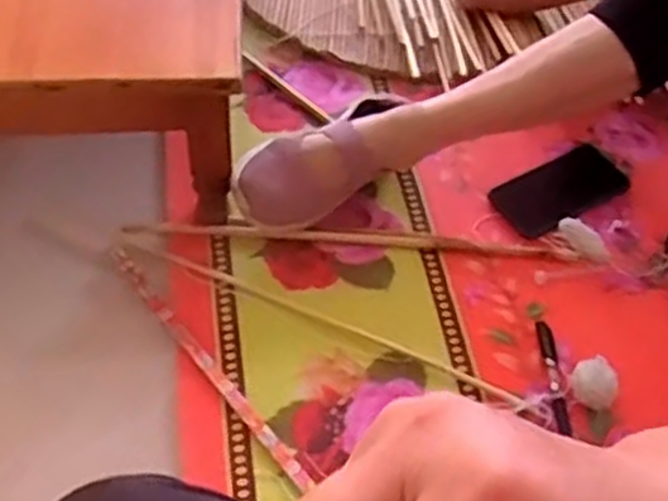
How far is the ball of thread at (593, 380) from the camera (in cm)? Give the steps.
Endpoints: (597, 355), (597, 411)
Physical size ~ 5.4 cm
Size in pixels = 411 - 355 = 56 px
Focal length ~ 880 px
Depth = focal length * physical size / size in pixels = 880 * 5.4 / 56 = 84.9 cm
